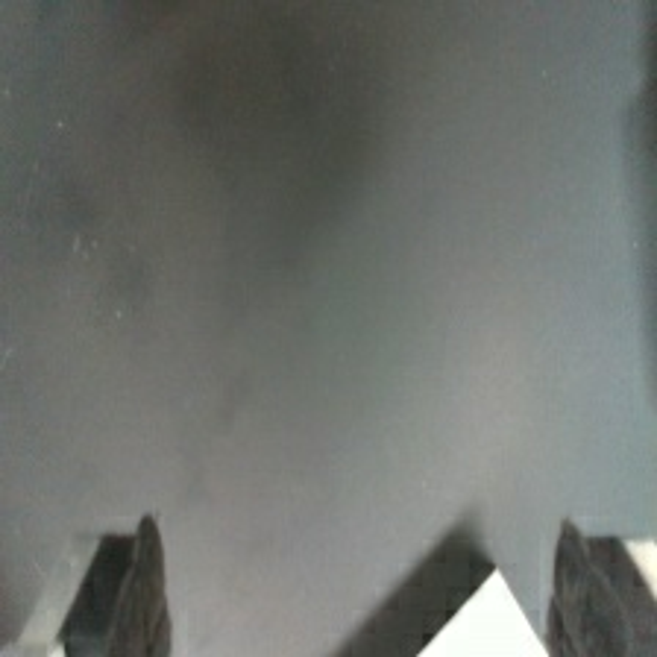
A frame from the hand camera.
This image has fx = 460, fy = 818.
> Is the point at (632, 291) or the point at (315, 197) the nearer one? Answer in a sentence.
Checking the point at (632, 291) against the point at (315, 197), the one with less depth is the point at (315, 197).
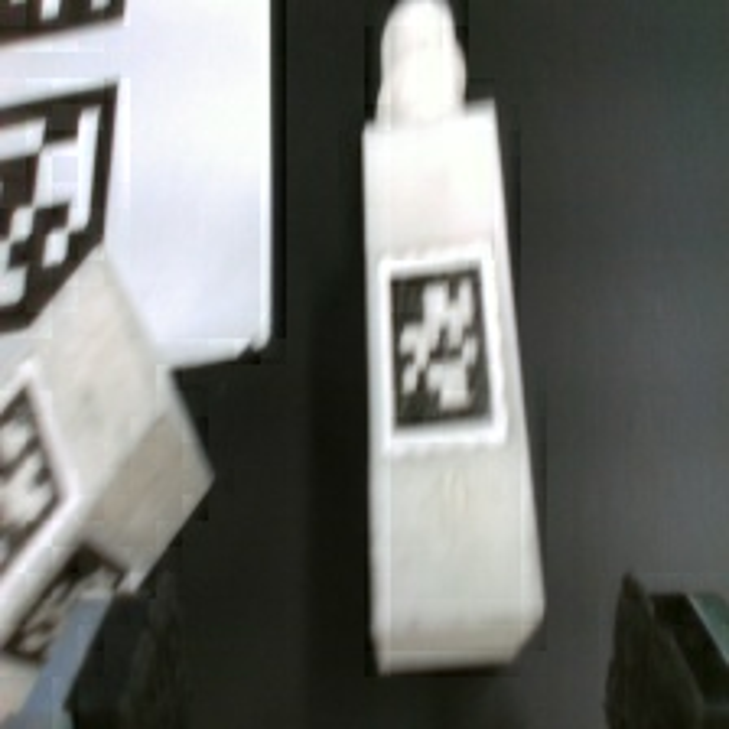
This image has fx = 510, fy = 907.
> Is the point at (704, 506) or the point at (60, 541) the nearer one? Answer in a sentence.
Checking the point at (704, 506) against the point at (60, 541), the one with less depth is the point at (60, 541).
